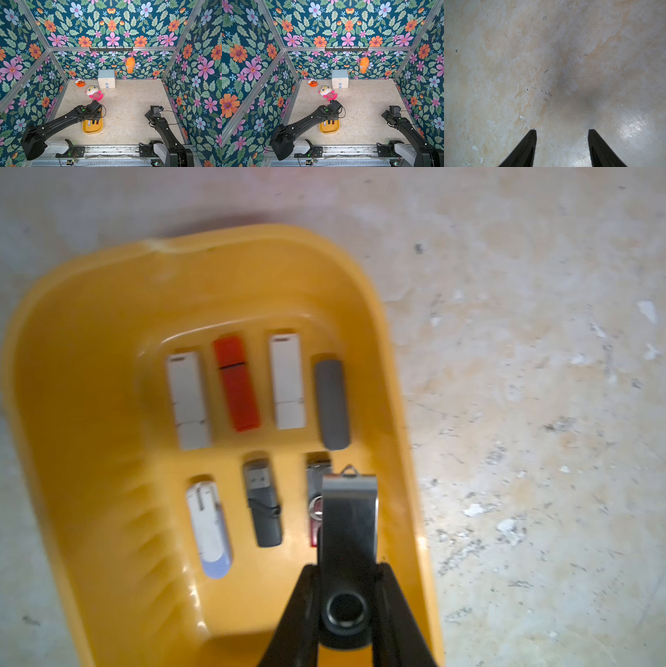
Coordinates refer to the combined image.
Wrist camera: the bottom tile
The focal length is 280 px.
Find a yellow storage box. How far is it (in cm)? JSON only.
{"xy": [84, 392], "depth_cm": 14.8}
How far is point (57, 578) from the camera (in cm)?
12.3
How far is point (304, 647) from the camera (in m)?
0.063
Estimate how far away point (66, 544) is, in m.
0.126
